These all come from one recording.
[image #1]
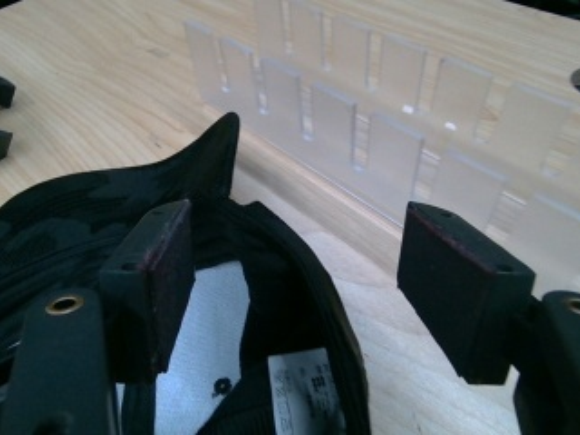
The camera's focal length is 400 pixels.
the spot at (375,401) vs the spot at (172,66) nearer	the spot at (375,401)
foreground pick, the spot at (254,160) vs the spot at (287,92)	the spot at (287,92)
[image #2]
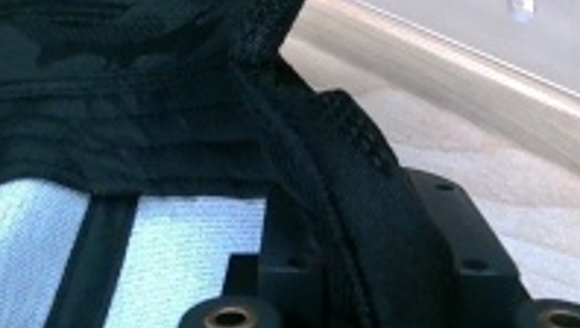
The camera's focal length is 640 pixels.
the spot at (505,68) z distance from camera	24.2 cm
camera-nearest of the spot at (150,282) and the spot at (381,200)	the spot at (381,200)
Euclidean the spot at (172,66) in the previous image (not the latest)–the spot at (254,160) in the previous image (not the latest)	14.4 cm
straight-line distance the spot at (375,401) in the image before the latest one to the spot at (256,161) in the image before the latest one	16.1 cm
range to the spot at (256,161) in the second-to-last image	26.7 cm
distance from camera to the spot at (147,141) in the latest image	17.1 cm
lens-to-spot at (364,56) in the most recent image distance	26.2 cm
